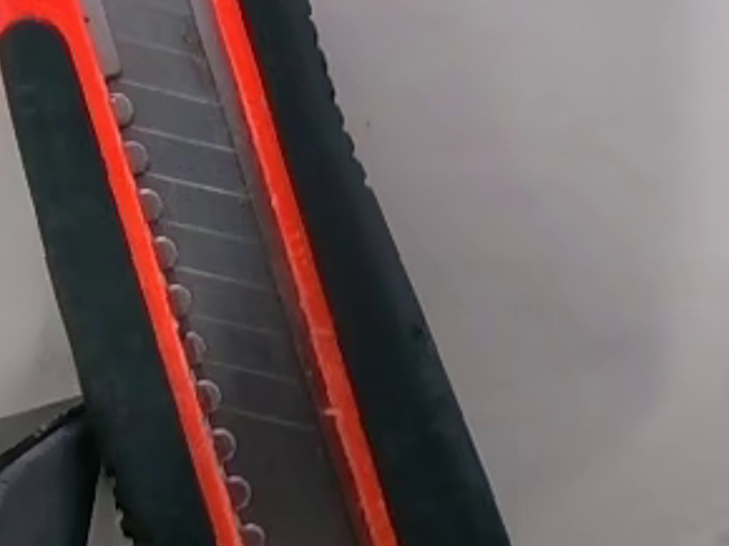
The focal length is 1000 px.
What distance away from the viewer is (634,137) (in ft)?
0.381

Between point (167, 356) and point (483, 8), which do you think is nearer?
point (167, 356)

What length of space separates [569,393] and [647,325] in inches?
0.48

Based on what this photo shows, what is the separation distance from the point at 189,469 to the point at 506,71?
5.8 centimetres

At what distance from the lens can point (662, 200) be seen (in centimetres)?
11.6

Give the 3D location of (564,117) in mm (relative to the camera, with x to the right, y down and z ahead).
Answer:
(23, -17, 115)

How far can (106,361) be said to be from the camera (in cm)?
8.7

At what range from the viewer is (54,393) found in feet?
0.345

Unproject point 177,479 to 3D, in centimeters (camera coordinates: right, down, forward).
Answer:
(-1.6, 1.8, 8.4)

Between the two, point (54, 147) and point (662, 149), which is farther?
point (662, 149)

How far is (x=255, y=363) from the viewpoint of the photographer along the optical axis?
0.091 m

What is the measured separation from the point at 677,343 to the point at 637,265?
0.033 feet

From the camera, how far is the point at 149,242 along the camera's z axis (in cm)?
9.0

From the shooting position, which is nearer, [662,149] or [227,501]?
[227,501]

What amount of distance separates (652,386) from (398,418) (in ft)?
0.128

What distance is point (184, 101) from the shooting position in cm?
9.4

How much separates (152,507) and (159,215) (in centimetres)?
2.7

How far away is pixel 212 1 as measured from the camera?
0.306 ft

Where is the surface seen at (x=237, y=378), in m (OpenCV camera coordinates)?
(-0.012, 0.010, 0.091)

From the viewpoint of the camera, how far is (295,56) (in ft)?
0.300
